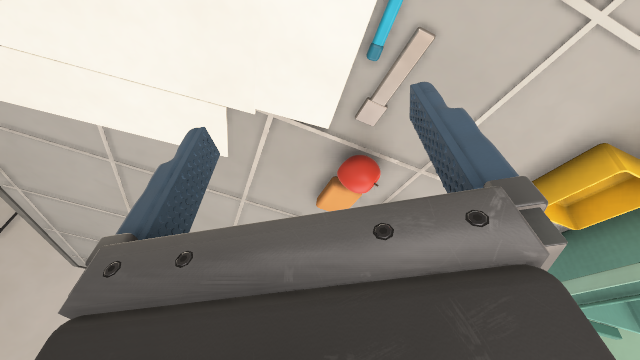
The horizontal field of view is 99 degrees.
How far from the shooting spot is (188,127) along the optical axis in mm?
419

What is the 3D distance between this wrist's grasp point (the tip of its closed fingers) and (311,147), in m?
0.28

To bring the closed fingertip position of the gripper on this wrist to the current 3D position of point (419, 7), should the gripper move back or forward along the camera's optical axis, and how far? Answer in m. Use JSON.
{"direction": "forward", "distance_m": 0.111}

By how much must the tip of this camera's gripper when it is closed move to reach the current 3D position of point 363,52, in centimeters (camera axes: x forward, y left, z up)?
(15.1, -5.5, 10.9)

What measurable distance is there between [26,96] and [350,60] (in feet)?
1.58

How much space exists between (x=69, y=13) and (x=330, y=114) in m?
0.31

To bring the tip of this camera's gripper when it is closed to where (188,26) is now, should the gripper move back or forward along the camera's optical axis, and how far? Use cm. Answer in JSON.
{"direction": "forward", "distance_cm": 14.6}

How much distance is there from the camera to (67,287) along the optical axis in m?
1.88

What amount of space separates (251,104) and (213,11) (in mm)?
115

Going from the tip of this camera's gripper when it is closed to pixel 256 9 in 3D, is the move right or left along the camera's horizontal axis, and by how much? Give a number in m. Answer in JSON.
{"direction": "left", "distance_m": 0.057}

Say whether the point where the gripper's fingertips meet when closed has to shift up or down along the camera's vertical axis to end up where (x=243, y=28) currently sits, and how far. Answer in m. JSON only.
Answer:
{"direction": "up", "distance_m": 0.130}

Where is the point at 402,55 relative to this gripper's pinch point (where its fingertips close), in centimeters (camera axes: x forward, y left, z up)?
(14.3, -9.6, 10.2)

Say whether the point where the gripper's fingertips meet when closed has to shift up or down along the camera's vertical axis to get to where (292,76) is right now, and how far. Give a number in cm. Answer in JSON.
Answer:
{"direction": "up", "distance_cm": 9.3}

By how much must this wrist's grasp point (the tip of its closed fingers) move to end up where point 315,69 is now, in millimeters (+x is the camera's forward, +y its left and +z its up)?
(169, -2, 97)

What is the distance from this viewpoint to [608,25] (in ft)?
0.83

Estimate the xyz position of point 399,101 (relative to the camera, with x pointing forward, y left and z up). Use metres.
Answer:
(0.346, -0.101, 0.099)

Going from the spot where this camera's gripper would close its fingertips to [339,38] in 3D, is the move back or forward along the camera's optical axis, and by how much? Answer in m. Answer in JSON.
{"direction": "forward", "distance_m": 0.138}

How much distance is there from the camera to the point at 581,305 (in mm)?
463

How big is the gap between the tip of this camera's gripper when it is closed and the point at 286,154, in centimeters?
30.1

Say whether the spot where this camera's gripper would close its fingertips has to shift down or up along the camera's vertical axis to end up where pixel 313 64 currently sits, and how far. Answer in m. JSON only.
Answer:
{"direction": "up", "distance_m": 0.101}
